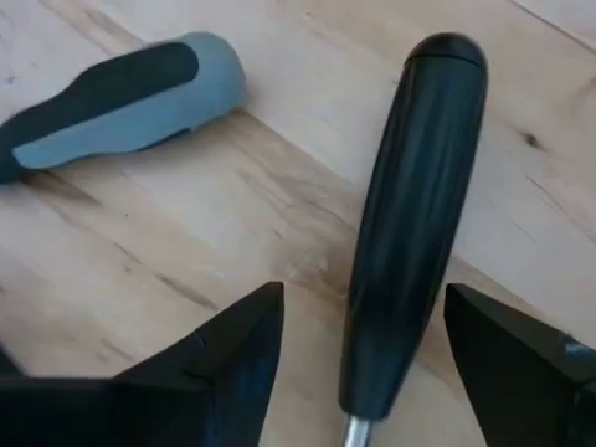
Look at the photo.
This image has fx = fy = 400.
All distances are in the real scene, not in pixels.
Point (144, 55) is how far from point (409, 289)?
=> Around 10.4 cm.
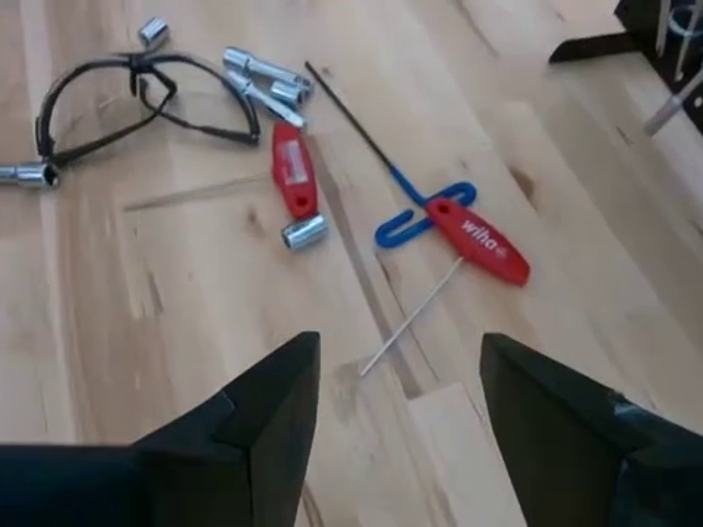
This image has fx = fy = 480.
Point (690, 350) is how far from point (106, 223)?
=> Around 37.1 cm.
